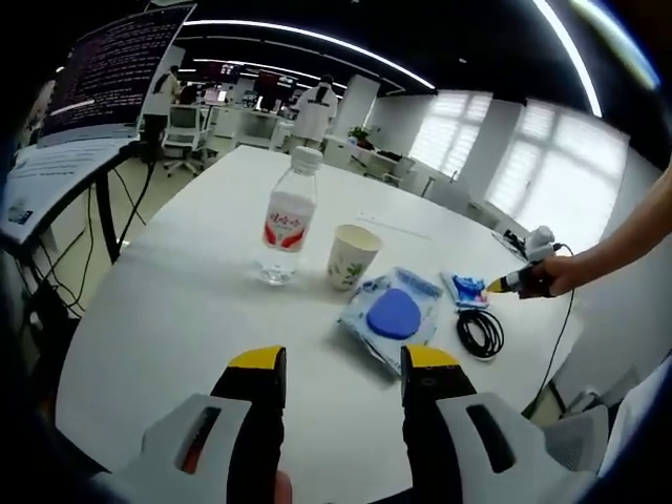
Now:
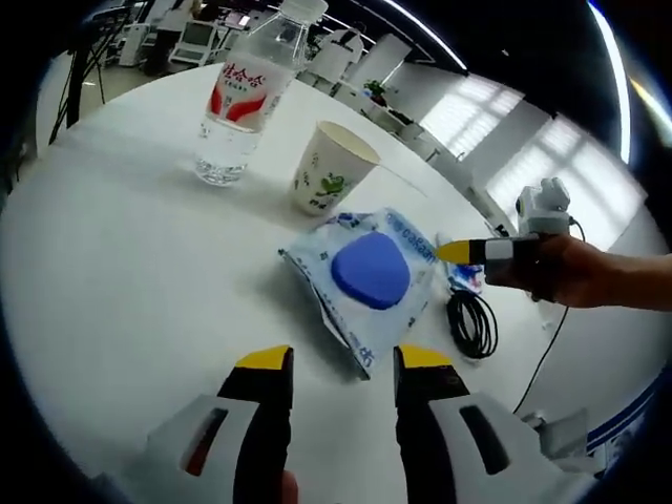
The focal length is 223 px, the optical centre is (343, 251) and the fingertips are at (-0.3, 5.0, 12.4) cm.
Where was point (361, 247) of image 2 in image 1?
[382, 302]
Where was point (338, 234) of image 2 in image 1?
[365, 299]
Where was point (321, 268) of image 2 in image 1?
[361, 323]
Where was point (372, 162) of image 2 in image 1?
[377, 249]
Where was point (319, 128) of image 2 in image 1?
[338, 237]
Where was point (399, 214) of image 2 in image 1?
[405, 270]
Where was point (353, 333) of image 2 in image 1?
[389, 356]
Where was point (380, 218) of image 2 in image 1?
[392, 277]
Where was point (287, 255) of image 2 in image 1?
[342, 322]
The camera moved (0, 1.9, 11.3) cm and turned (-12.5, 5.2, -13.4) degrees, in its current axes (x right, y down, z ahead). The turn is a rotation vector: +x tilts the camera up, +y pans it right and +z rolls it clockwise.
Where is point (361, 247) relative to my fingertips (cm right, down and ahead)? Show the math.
Match in image 1: (382, 302)
Lens distortion: too large to triangulate
Depth ≈ 22.6 cm
Right of the camera = (x - centre x) * depth / focal length = (361 - 343) * 22.6 / 223 = 1.8 cm
Down from the camera = (y - centre y) * depth / focal length = (247 - 251) * 22.6 / 223 = -0.4 cm
Offset = (right, down, depth) - fingertips = (1.8, -0.4, 22.6) - (-0.3, 5.0, 12.4) = (2.1, -5.4, 10.2) cm
If I closed now, would that point be between the fingertips? no
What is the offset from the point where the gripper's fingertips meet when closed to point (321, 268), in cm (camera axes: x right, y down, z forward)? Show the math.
Match in image 1: (361, 323)
Lens distortion: small
With the camera's turn undone = (361, 323) rotated by (12.5, -5.2, 13.4) degrees = (330, 272)
Parallax in x = 330 - 321 = 9 px, too small to triangulate
Depth ≈ 17.5 cm
Right of the camera = (x - centre x) * depth / focal length = (321 - 343) * 17.5 / 223 = -1.7 cm
Down from the camera = (y - centre y) * depth / focal length = (268 - 251) * 17.5 / 223 = 1.3 cm
Offset = (right, down, depth) - fingertips = (-1.7, 1.3, 17.5) - (-0.3, 5.0, 12.4) = (-1.4, -3.7, 5.1) cm
If I closed now, would that point be between the fingertips? no
